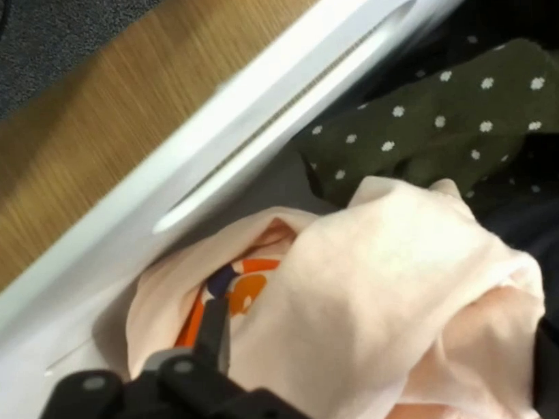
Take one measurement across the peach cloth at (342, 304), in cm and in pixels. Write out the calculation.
True span ≈ 15.1 cm
Edges: (130, 311), (542, 298)
Apparent span = √((542 - 130)² + (311 - 298)²) = 412 px
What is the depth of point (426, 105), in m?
0.179
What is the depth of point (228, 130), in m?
0.106
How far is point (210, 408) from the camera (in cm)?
9.6
